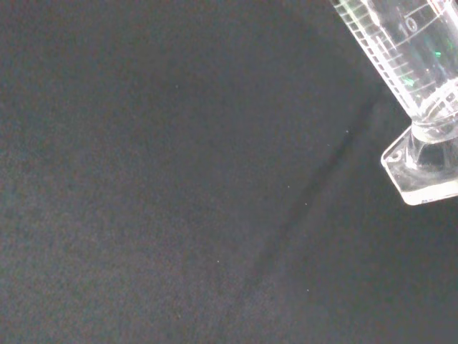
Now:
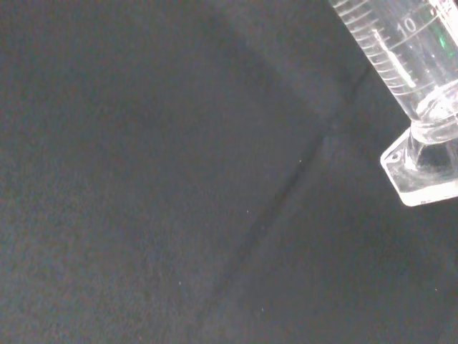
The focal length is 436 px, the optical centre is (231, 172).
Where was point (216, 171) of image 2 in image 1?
[253, 145]
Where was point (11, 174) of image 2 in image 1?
[45, 151]
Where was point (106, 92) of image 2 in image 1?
[135, 65]
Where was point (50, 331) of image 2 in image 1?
[89, 307]
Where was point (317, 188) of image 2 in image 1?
[366, 162]
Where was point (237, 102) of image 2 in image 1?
[275, 69]
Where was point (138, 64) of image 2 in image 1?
[167, 33]
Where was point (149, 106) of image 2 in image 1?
[180, 78]
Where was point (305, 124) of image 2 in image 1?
[352, 91]
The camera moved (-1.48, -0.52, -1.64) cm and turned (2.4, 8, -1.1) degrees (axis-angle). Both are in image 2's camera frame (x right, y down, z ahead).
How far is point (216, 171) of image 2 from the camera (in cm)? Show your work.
Same point in image 1: (253, 145)
Lens distortion: small
Corrected for the turn = (253, 145) rotated by (-2.4, -8, 1.1) degrees = (192, 163)
Disparity in x = 192 − 216 = -24 px
Pixels from centre = 192 − 231 = -39 px
Depth = (focal length × move right − pixels from centre × move ahead) / disparity = (436 × (-1.48) − (-39) × (-1.64)) / (-24) = (-645.28 − 63.96) / (-24) = -709.24 / (-24) = 29.6 cm
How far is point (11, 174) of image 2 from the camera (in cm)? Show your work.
Same point in image 1: (45, 151)
Lens distortion: small
Corrected for the turn = (45, 151) rotated by (-2.4, -8, 1.1) degrees = (-31, 164)
Disparity in x = -31 − 11 = -42 px
Pixels from centre = -31 − 231 = -262 px
Depth = (focal length × move right − pixels from centre × move ahead) / disparity = (436 × (-1.48) − (-262) × (-1.64)) / (-42) = (-645.28 − 429.68) / (-42) = -1074.96 / (-42) = 25.6 cm
